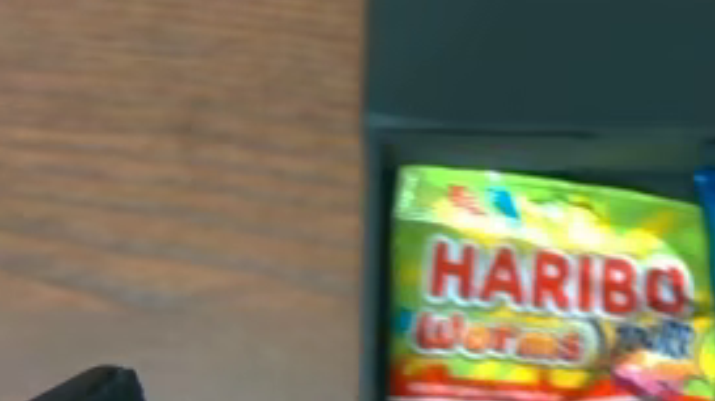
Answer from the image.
- Estimate the camera's range to point column 66, row 11.
- 372 millimetres
- Distance between point column 700, row 200 and point column 580, row 373 please
- 85 millimetres
- What's the range from the camera to point column 700, row 200?
- 331 millimetres
- At what distance from the camera does point column 580, row 373 appear?
- 323 millimetres
- Give the depth of point column 231, row 310 relative to the camera.
- 356 millimetres
- From the camera, how far is point column 271, row 326?
- 355 millimetres
- Please report the distance between the lens and point column 551, row 226.
- 339 millimetres
